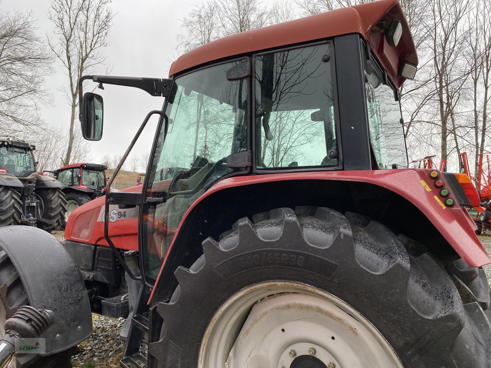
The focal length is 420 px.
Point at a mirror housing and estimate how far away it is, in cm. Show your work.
Location: (92, 116)
Opposite edges: (91, 92), (92, 139)
Apparent span = √((92 − 91)² + (139 − 92)²) = 47 px
Real span ≈ 33.0 cm
Depth = focal length × real span / apparent span = 420 × 33.0 / 47 = 294.9 cm
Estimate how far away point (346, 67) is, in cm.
224.6
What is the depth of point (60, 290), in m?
2.775
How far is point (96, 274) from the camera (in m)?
3.522
